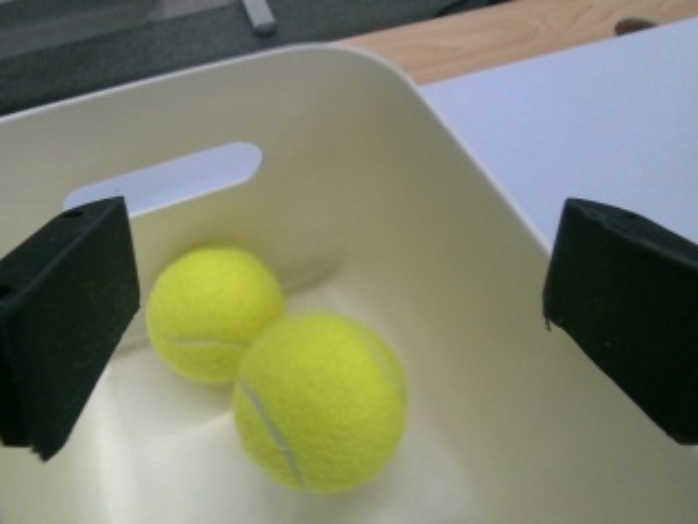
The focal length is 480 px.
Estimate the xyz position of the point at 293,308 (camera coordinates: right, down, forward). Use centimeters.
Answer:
(-3.3, 2.7, 27.2)

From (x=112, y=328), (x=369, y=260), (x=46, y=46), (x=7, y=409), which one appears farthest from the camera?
(x=46, y=46)

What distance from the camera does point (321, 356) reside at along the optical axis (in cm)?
16.9

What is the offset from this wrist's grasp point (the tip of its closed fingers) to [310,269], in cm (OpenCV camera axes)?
(-1.9, 0.9, 16.6)

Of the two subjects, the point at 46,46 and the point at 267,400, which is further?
the point at 46,46

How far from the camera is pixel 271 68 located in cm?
17.0

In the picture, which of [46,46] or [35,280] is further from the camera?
[46,46]

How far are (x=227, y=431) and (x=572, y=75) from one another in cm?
37.3

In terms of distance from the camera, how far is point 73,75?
1313 millimetres

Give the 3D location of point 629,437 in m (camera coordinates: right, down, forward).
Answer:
(0.072, 0.046, 0.128)

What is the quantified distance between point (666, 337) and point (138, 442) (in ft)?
0.755

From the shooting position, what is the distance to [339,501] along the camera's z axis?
221mm

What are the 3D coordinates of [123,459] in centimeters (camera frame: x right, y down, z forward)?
(-11.1, 9.7, 22.3)

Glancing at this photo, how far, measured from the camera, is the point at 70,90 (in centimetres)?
128.5

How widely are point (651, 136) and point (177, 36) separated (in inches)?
56.77

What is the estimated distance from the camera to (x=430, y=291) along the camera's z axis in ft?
0.670

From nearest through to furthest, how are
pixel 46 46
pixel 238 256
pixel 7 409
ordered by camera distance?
pixel 7 409
pixel 238 256
pixel 46 46

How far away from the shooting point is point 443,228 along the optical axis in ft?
0.578

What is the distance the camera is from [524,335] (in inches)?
6.15

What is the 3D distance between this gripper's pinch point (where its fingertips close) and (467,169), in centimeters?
6.3

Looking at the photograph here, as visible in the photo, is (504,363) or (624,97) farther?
(624,97)

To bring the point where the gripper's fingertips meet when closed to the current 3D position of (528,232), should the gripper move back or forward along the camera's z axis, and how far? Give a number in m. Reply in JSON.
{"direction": "forward", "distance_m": 0.028}

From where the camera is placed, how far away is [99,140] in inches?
6.33

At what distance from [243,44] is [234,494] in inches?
57.74

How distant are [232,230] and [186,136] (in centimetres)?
6.0

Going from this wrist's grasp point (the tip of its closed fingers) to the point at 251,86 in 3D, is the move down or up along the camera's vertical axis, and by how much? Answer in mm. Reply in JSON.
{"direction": "up", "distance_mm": 60}

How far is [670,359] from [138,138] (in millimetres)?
167
